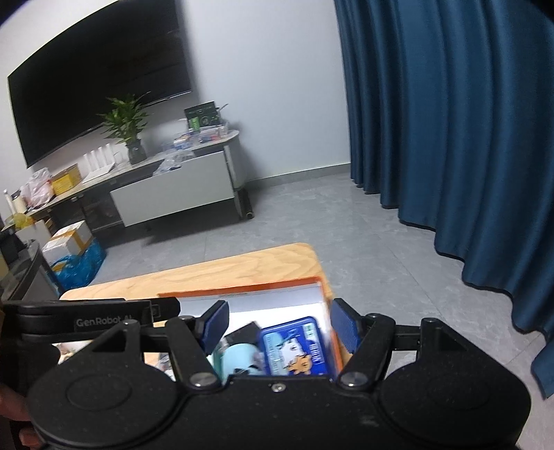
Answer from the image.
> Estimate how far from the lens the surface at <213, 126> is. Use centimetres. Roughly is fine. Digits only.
128
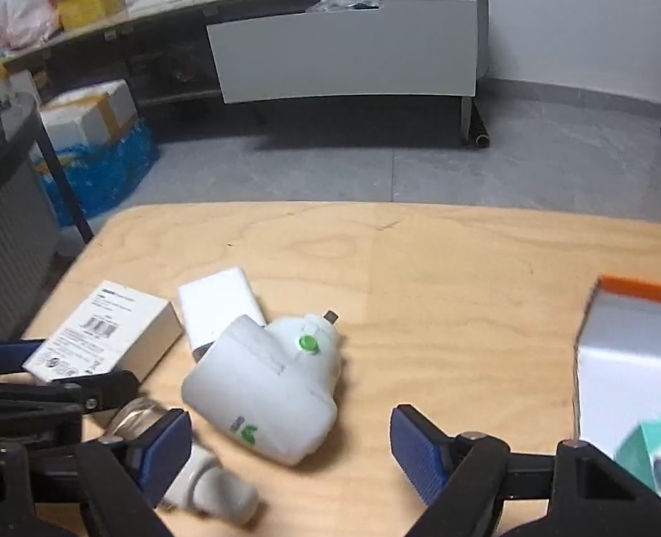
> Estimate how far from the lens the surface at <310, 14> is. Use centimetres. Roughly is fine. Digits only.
89
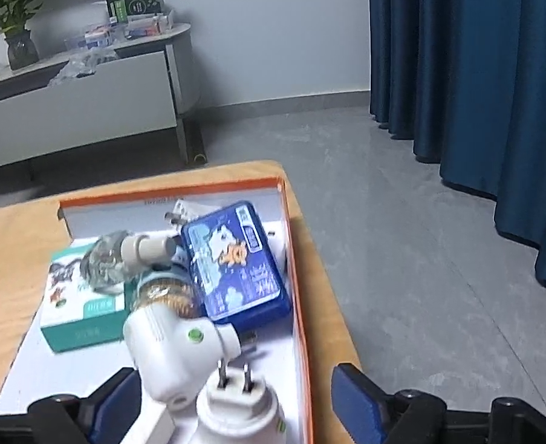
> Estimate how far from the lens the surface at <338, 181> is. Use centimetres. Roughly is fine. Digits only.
130
